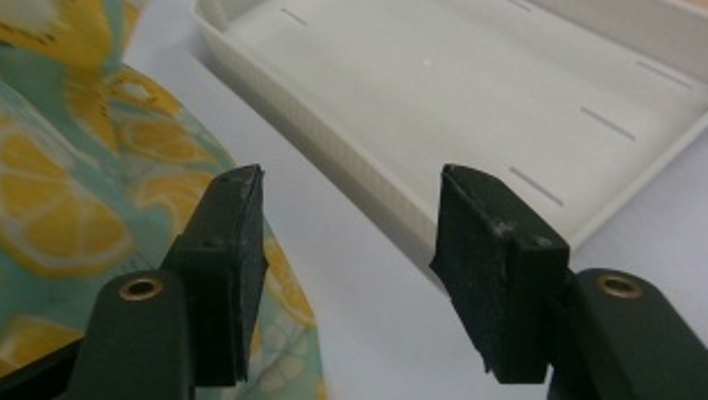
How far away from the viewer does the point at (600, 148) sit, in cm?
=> 28.8 cm.
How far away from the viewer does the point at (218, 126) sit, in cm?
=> 33.9 cm.
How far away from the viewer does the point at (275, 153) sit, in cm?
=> 32.0 cm.
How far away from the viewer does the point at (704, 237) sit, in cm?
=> 25.6 cm.
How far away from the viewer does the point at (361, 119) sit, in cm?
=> 32.4 cm.
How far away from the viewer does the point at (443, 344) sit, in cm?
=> 24.1 cm.
